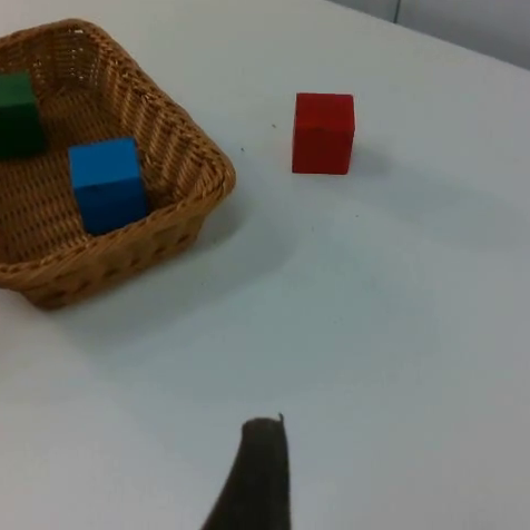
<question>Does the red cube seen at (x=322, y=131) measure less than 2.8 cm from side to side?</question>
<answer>no</answer>
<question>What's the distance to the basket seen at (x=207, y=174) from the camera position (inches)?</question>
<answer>approx. 20.0 in</answer>
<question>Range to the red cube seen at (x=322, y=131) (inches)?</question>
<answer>approx. 21.9 in</answer>
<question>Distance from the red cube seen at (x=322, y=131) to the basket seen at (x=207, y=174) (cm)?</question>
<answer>approx. 11.3 cm</answer>
